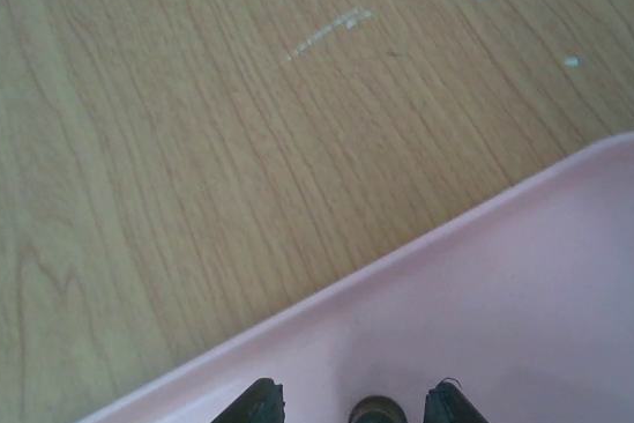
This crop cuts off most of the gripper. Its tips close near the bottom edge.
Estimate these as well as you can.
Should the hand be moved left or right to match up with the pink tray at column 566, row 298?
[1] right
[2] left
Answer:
1
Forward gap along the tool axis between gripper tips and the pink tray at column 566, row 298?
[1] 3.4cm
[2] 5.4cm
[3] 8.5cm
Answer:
1
